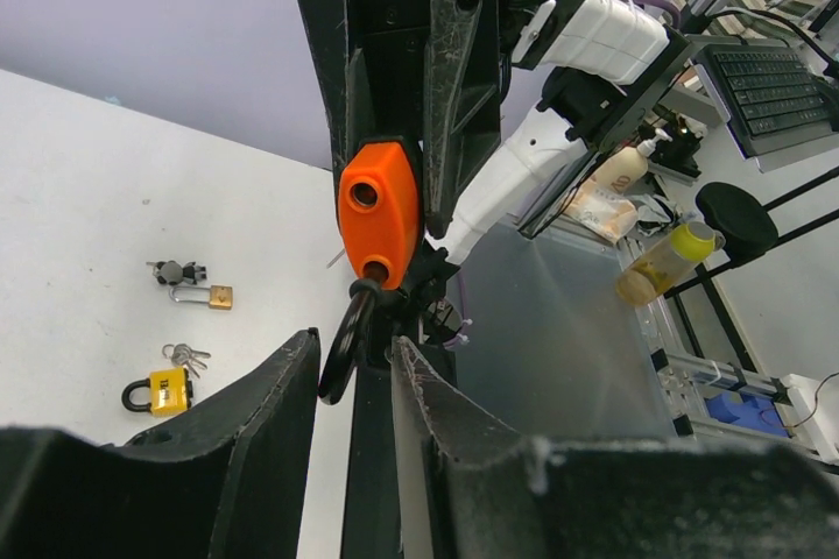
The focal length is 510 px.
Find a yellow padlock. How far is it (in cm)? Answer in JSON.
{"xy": [168, 383], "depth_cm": 51.7}
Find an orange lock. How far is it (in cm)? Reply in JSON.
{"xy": [378, 185], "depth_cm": 14.7}
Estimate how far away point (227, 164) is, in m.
0.78
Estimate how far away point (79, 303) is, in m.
0.57
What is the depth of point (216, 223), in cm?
70.3
